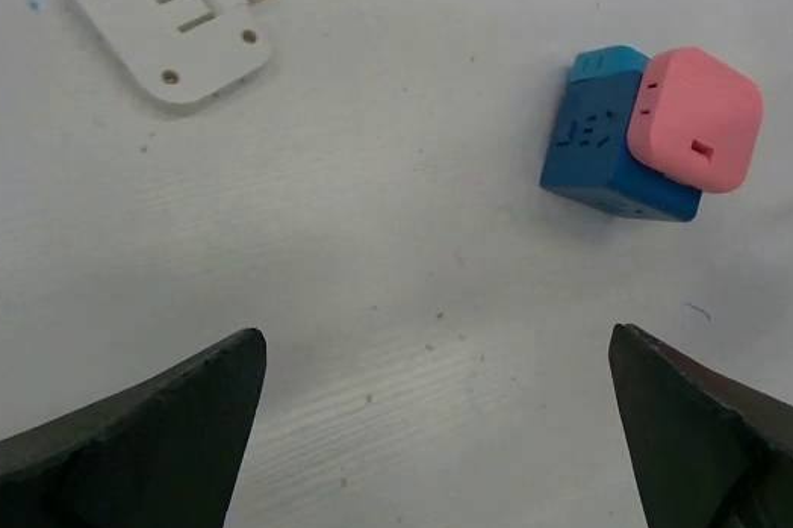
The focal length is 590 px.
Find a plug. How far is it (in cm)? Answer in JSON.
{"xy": [170, 9], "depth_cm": 22.5}
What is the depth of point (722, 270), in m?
0.39
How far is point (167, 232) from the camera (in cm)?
23.1
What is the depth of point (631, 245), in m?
0.35
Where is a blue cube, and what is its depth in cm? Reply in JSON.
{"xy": [590, 168], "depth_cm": 28.4}
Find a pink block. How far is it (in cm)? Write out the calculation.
Location: (698, 111)
Endpoints: (676, 180), (716, 60)
Size in pixels = √((716 − 676)² + (180 − 60)²) = 126 px
True size ≈ 5.8 cm
Distance from the camera = focal length × true size ÷ size in pixels = 590 × 5.8 ÷ 126 = 27.2 cm
